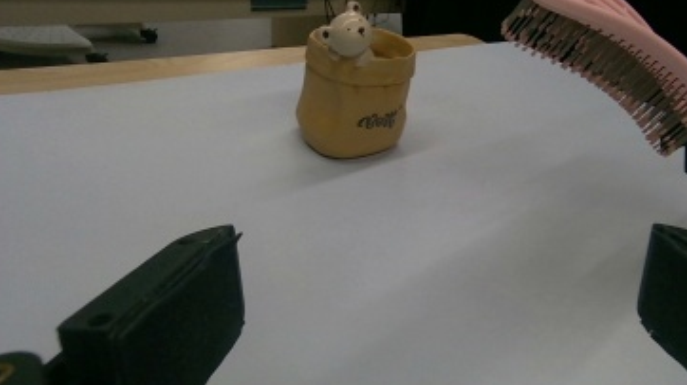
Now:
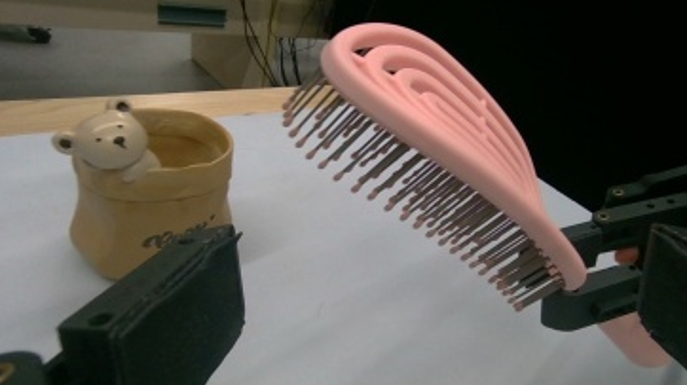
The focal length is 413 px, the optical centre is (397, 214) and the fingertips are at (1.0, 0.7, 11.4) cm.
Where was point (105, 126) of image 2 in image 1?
[351, 20]
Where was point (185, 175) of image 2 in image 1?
[391, 65]
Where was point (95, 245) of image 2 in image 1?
[320, 127]
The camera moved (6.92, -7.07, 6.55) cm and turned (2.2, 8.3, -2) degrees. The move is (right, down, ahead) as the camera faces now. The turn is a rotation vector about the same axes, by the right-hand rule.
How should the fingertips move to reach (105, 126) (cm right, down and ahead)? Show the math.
Same point in image 1: (351, 20)
Lens distortion: small
Corrected for the turn = (351, 20) rotated by (-2.2, -8.3, 2) degrees = (297, 32)
Shift in x = 297 - 105 = 192 px
Pixels from centre = 297 - 397 = -100 px
Depth = (focal length × move right - pixels from centre × move ahead) / shift = (413 × 6.92 - (-100) × 6.55) / 192 = (2857.96 - (-655)) / 192 = 3512.96 / 192 = 18.3 cm
Right of the camera ≈ -13.1 cm
Down from the camera ≈ -4.0 cm
Offset = (right, down, depth) - fingertips = (-13.1, -4.0, 18.3) - (1.0, 0.7, 11.4) = (-14.1, -4.7, 6.9) cm
Between the fingers? no
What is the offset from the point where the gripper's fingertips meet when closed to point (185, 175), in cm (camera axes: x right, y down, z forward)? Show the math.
Same point in image 1: (391, 65)
Lens distortion: small
Corrected for the turn = (391, 65) rotated by (-2.2, -8.3, 2) degrees = (336, 80)
Shift in x = 336 - 185 = 151 px
Pixels from centre = 336 - 397 = -61 px
Depth = (focal length × move right - pixels from centre × move ahead) / shift = (413 × 6.92 - (-61) × 6.55) / 151 = (2857.96 - (-399.55)) / 151 = 3257.51 / 151 = 21.6 cm
Right of the camera = (x - centre x) × depth / focal length = (185 - 397) × 21.6 / 413 = -11.1 cm
Down from the camera = (y - centre y) × depth / focal length = (175 - 214) × 21.6 / 413 = -2.0 cm
Offset = (right, down, depth) - fingertips = (-11.1, -2.0, 21.6) - (1.0, 0.7, 11.4) = (-12.1, -2.7, 10.2) cm
Between the fingers? no
